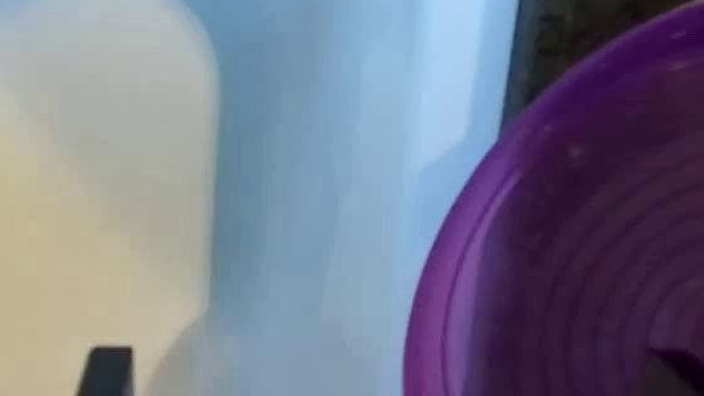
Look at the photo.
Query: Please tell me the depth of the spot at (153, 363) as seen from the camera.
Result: Depth: 0.478 m.
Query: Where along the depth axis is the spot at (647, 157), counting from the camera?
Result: Roughly 0.259 m.
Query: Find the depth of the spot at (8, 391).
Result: Close to 0.471 m.
